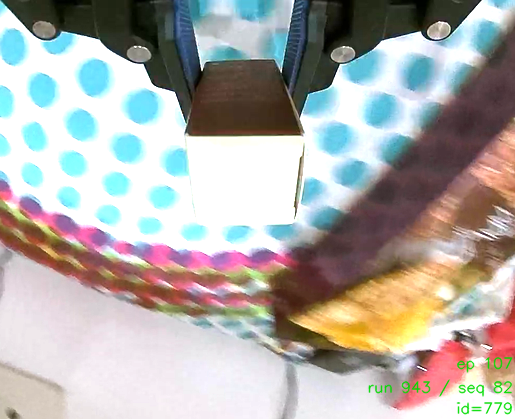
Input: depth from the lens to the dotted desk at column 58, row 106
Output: 0.163 m
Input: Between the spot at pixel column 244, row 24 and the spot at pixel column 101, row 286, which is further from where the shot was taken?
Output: the spot at pixel column 101, row 286
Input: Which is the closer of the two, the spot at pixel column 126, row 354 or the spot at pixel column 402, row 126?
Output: the spot at pixel column 402, row 126
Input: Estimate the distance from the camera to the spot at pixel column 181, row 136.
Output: 0.189 m
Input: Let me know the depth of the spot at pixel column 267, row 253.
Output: 0.276 m
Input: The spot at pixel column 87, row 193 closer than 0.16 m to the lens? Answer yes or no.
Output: no
